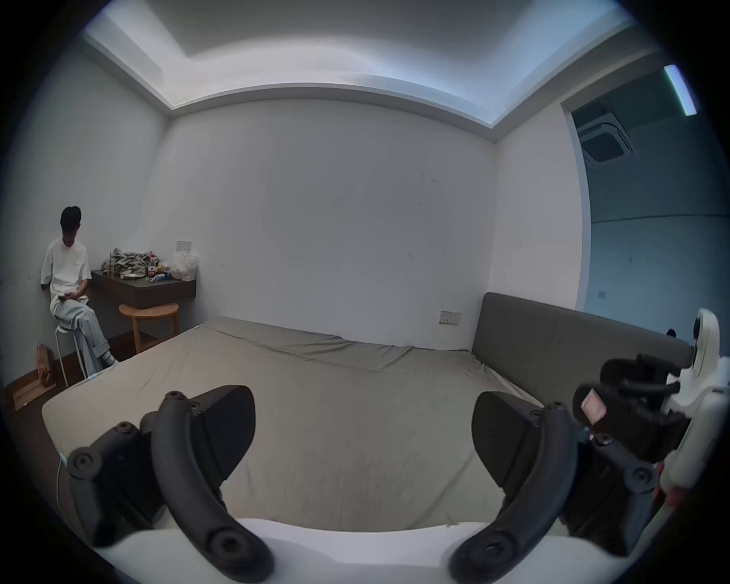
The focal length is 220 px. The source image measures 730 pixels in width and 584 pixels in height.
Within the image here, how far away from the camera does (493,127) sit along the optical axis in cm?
125.4

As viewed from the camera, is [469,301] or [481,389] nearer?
[481,389]

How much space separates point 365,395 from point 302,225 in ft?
3.746

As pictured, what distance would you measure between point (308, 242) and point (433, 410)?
1242mm

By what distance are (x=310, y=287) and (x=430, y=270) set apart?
0.855m

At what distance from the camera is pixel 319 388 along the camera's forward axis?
83.0 cm

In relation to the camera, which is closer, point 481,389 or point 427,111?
point 481,389

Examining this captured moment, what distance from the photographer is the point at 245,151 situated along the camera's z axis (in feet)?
4.252

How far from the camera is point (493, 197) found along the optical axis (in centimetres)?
149.9

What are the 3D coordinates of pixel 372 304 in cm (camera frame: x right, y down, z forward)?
(4.8, 8.6, 150.0)

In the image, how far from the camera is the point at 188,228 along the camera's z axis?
1.317m

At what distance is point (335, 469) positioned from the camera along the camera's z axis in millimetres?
435

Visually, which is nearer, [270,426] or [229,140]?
[270,426]

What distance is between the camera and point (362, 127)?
1356mm

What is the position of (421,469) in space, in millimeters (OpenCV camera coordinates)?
(158, 496, 460)

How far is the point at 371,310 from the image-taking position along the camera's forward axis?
150.4 centimetres

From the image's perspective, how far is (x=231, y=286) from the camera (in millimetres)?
1408

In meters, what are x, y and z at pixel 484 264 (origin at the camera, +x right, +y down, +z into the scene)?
(0.943, -0.219, 1.547)

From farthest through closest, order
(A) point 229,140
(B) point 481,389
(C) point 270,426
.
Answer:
(A) point 229,140, (B) point 481,389, (C) point 270,426

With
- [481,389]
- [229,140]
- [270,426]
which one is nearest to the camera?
[270,426]

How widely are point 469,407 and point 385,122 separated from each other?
196.3cm

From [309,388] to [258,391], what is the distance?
21.1 cm

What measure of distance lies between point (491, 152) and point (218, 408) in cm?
224.0
